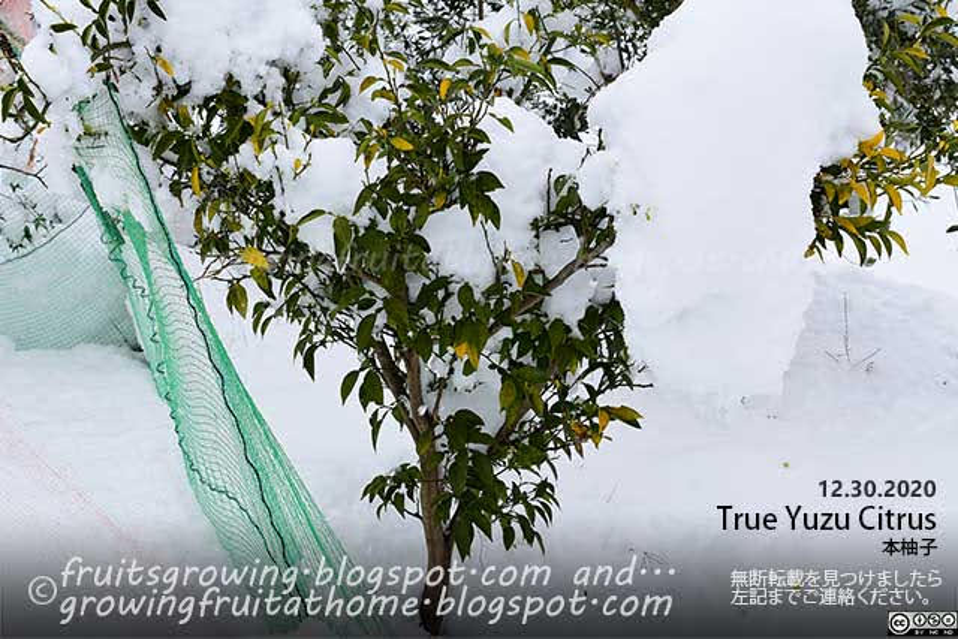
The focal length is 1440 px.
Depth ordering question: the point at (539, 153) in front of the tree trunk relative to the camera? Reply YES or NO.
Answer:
YES
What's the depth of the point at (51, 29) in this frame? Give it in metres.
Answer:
approximately 2.30 m
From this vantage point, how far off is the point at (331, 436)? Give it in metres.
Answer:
approximately 3.62 m
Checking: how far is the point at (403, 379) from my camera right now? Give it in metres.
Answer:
approximately 2.54 m
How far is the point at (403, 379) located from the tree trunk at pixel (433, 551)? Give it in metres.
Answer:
approximately 0.38 m
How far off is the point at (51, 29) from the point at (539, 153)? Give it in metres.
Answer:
approximately 0.80 m
